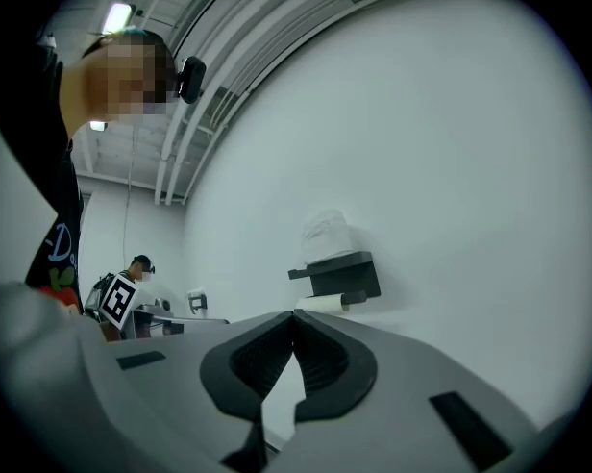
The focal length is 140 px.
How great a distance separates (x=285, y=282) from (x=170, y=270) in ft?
6.736

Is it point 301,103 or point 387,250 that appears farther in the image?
point 301,103

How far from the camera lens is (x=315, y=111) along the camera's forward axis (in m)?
0.463

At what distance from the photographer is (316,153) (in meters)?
0.434

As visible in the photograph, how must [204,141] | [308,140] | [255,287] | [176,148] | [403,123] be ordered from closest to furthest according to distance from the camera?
1. [403,123]
2. [308,140]
3. [255,287]
4. [176,148]
5. [204,141]

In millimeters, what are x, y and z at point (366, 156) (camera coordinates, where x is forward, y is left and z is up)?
(327, -183, 207)

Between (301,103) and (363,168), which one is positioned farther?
(301,103)

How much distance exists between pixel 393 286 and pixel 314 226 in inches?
8.16

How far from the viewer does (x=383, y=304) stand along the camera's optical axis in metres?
0.265

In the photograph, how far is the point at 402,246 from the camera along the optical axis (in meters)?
0.259

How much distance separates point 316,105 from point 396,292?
68.5 cm

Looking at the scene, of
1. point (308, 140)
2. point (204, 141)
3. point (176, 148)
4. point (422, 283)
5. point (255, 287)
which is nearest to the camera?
point (422, 283)

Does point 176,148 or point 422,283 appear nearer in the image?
point 422,283

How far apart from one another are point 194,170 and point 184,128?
76.4 centimetres

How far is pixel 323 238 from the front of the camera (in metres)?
0.269

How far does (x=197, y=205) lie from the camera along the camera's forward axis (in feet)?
4.777

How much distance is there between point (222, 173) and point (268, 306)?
104.5 centimetres

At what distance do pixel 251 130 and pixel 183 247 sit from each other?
75.51 inches

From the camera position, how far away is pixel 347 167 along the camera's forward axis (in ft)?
1.179

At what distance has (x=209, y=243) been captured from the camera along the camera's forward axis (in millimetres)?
994

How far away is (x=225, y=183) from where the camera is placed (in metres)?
0.936

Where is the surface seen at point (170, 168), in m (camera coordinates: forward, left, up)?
(1.467, 1.671, 0.912)

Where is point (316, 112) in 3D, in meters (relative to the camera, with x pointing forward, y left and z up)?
(0.457, -0.081, 0.476)
